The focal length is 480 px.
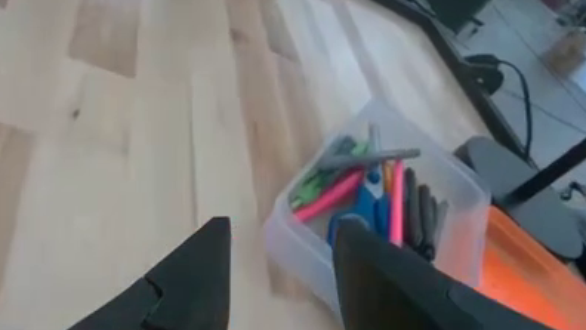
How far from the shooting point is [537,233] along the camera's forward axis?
473mm

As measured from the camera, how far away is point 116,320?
0.196 feet

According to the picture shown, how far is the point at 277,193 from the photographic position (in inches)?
13.07

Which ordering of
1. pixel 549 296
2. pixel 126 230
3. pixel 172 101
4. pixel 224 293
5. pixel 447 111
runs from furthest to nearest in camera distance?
pixel 447 111, pixel 549 296, pixel 172 101, pixel 126 230, pixel 224 293

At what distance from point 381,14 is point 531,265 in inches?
17.68

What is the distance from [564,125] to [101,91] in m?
4.53

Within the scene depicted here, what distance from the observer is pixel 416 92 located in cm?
61.6

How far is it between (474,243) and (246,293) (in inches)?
7.48

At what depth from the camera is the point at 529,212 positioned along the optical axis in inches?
19.38

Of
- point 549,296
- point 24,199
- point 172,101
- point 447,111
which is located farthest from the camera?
point 447,111

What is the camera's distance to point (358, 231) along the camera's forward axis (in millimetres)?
99

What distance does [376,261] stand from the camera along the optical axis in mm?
85

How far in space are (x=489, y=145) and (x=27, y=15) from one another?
473 mm

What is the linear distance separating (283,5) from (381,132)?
219 mm

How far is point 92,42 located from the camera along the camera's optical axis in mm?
319

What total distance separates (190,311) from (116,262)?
0.18 metres

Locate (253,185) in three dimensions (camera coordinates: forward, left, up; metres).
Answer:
(0.322, 0.027, -0.014)

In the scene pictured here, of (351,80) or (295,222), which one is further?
(351,80)

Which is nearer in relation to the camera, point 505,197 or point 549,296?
point 549,296

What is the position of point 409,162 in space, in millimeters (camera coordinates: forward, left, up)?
(446, -102, 3)

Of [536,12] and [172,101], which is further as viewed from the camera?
[536,12]

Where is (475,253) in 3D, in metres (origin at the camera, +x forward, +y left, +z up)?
(0.354, -0.127, -0.062)

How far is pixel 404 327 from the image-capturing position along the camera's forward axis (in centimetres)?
7.4
